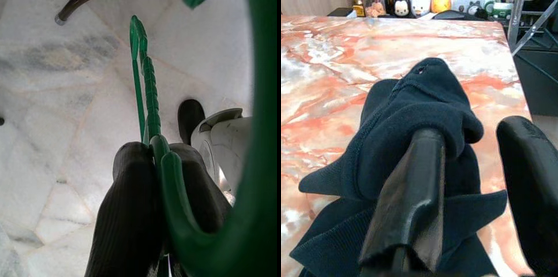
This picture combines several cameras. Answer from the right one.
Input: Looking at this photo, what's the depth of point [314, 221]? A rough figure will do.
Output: Looks like 8 inches.
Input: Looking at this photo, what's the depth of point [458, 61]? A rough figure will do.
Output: Looks like 17 inches.
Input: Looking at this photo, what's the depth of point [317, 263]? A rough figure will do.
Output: Looks like 6 inches.
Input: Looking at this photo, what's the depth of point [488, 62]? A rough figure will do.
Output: Looks like 16 inches.
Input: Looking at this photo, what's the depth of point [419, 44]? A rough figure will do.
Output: Looks like 19 inches.
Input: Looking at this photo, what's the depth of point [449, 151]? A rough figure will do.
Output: Looks like 4 inches.
